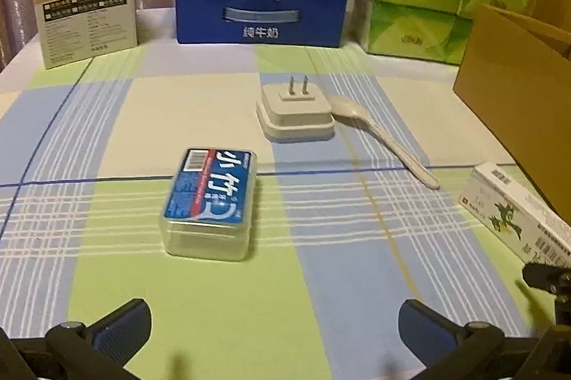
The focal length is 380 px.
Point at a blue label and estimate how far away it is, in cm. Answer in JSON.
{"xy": [209, 204], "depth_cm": 22.8}
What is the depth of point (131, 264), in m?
0.226
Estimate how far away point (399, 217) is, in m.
0.276
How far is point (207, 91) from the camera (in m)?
0.379
